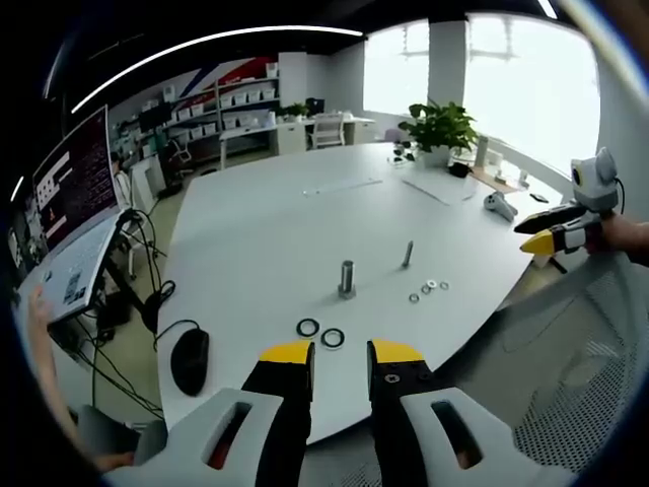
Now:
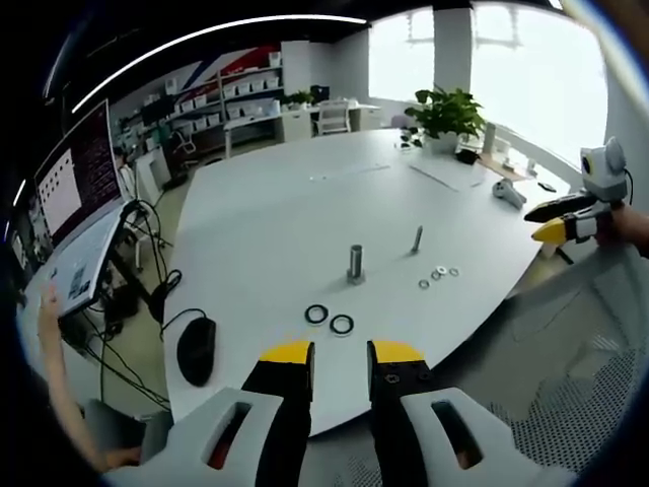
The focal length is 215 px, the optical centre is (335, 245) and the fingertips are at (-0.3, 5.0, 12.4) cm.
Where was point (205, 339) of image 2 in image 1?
[198, 350]
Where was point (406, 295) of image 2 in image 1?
[397, 309]
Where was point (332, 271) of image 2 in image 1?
[324, 284]
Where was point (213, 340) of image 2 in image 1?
[206, 351]
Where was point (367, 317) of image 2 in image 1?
[358, 330]
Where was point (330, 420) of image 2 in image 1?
[328, 427]
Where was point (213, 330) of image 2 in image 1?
[206, 341]
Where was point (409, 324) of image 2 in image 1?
[399, 337]
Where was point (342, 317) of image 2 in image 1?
[333, 331]
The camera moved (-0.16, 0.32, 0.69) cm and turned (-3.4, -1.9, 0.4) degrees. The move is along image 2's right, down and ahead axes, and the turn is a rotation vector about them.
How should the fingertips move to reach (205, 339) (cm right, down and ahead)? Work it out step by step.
Same point in image 1: (198, 350)
Lens distortion: too large to triangulate
Depth ≈ 25.8 cm
Right of the camera ≈ -19.7 cm
Down from the camera ≈ 14.2 cm
Offset = (right, down, depth) - fingertips = (-19.7, 14.2, 25.8) - (-0.3, 5.0, 12.4) = (-19.4, 9.2, 13.4) cm
Would the fingertips close on that exact spot? no
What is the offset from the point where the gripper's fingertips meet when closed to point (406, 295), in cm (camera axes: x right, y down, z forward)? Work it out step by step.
Same point in image 1: (397, 309)
Lens distortion: small
With the camera's turn undone = (397, 309) rotated by (3.4, 1.9, -0.4) degrees = (404, 295)
Shift in x = 404 - 406 = -2 px, too small to triangulate
Depth ≈ 33.3 cm
Right of the camera ≈ 11.6 cm
Down from the camera ≈ 8.2 cm
Offset = (right, down, depth) - fingertips = (11.6, 8.2, 33.3) - (-0.3, 5.0, 12.4) = (11.9, 3.2, 20.9) cm
Would the fingertips close on that exact spot? no
